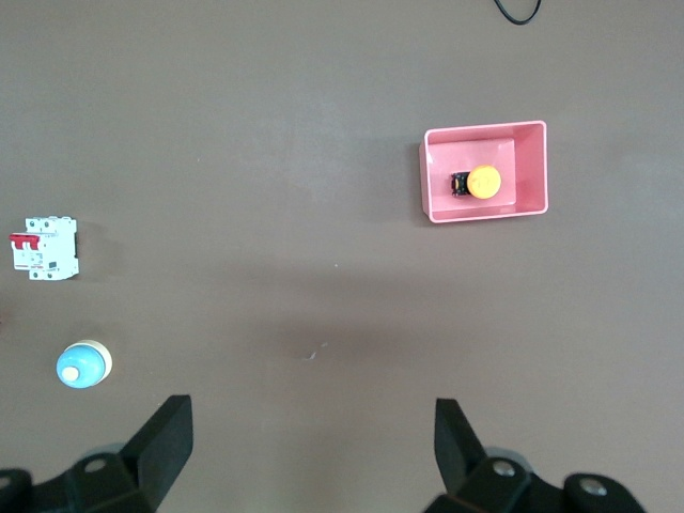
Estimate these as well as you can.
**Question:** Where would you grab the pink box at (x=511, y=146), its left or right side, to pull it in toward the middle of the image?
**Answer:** left

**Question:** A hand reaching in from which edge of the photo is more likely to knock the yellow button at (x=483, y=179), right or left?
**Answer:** right

